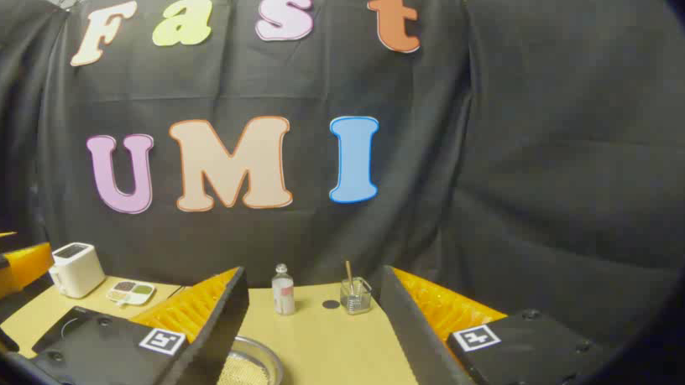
Q: How far does the camera sit from the little tray at column 131, row 292? Tell me briefly.
A: Depth: 27.4 inches.
Q: What's the distance to the small bottle at column 283, row 289 from the camera position? Tell me briefly.
A: The small bottle at column 283, row 289 sits about 28.4 inches away.
Q: which is deeper the spot at pixel column 525, row 132 or the spot at pixel column 430, row 91
Tell me briefly.
A: Looks like the spot at pixel column 430, row 91.
Q: What's the depth of the spot at pixel column 404, row 67 in this frame? Tell me briefly.
A: 35.6 inches.
Q: The spot at pixel column 163, row 85 is it farther from camera than the spot at pixel column 384, row 237? (yes/no)
A: no
Q: what is distance of the spot at pixel column 301, row 267 to the camera
Tell me briefly.
A: 36.9 inches from the camera.
Q: How far away from the viewer does the spot at pixel column 504, row 153 sit? Tell me briefly.
A: Depth: 32.0 inches.
